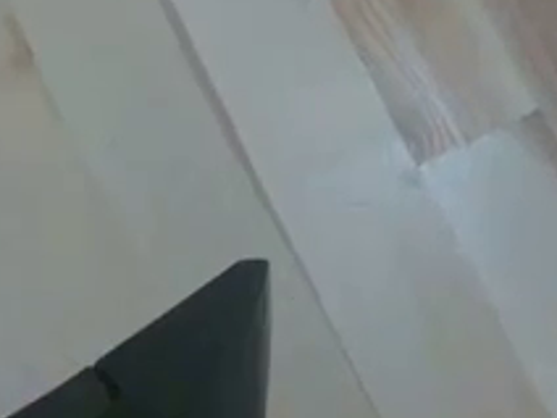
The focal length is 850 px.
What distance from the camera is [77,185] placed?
24.8 cm

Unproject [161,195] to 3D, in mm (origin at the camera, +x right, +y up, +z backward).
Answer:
(-33, 4, -248)

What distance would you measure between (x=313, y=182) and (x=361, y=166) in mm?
15

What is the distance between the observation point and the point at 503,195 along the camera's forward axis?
252mm

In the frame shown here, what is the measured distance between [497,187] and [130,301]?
0.112 m

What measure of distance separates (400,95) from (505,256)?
0.057 metres

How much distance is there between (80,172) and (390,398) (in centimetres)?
10.9

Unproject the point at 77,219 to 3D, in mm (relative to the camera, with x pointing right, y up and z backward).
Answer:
(-56, -2, -246)

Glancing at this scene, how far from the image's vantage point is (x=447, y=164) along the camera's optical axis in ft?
0.829

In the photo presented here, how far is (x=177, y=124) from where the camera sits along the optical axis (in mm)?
252

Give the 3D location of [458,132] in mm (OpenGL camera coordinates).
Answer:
(55, 23, -255)

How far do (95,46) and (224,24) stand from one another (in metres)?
0.039

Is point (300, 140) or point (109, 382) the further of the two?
point (300, 140)

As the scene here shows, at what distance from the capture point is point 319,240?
247 millimetres

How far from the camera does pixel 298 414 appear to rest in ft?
0.784

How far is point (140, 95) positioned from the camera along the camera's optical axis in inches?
9.96

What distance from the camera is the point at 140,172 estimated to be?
0.817 feet

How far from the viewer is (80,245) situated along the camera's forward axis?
0.245m

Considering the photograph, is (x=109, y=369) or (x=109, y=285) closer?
(x=109, y=369)

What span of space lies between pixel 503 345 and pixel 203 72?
119 mm
